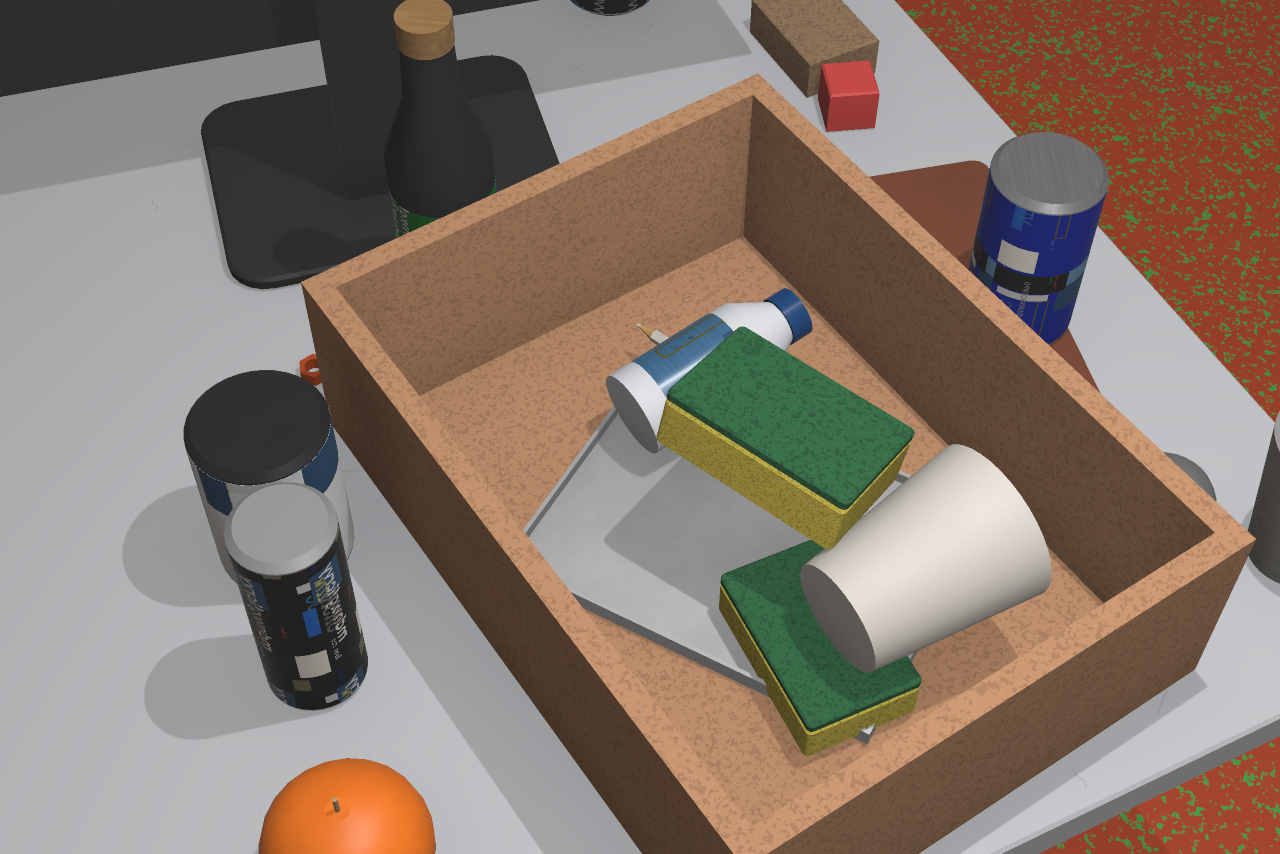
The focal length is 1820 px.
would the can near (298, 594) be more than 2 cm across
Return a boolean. True
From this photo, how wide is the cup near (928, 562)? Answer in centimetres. 7.5 cm
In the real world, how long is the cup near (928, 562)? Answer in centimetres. 11.8 cm
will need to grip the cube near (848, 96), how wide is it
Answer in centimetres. 4.0 cm
